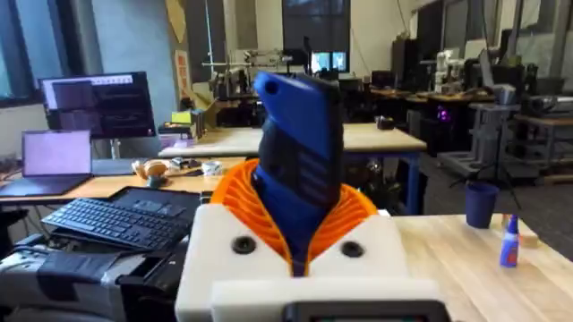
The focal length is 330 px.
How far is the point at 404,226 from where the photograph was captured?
0.854 meters

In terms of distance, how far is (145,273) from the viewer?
36.0 centimetres

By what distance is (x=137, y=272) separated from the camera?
362mm

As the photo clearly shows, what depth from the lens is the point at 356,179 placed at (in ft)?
7.291
